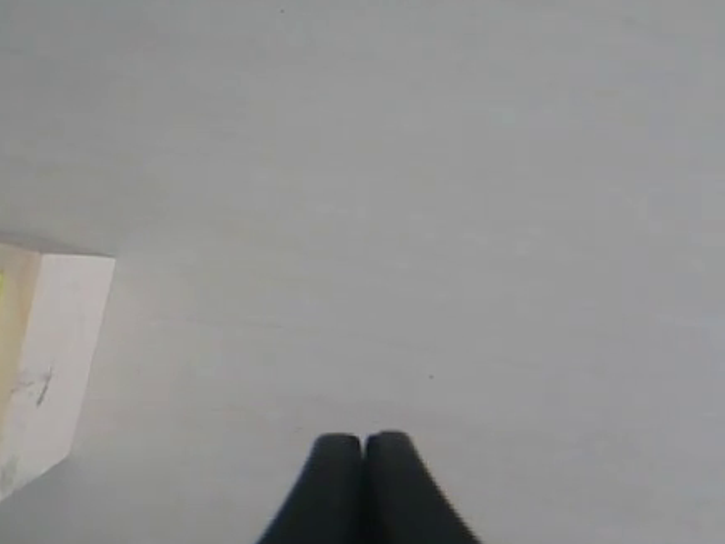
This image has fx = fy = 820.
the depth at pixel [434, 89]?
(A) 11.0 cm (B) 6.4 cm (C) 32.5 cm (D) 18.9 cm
C
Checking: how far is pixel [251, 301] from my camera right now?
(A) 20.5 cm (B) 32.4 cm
B
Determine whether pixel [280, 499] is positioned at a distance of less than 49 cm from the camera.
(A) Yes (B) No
A
